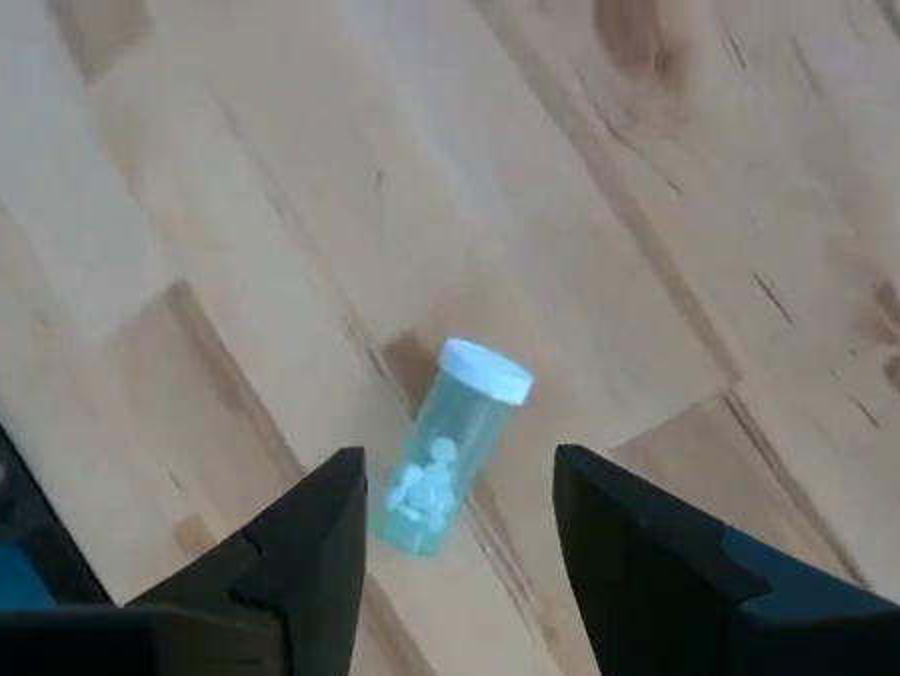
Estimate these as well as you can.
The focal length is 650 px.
- How far does the arm still need to advance before the fingertips are even with the teal medicine bottle, in centimetres? A rough figure will do. Answer in JSON.
- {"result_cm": 8}
